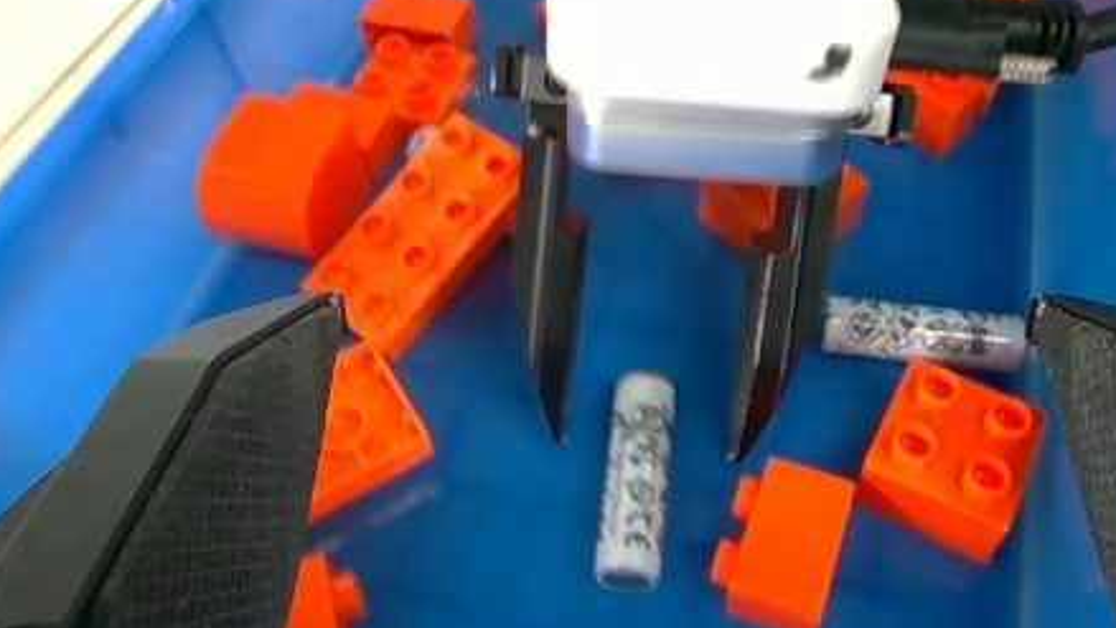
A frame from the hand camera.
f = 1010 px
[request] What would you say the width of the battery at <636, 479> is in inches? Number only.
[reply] 0.5
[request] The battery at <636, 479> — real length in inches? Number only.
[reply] 1.8
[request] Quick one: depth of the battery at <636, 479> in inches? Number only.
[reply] 8.1
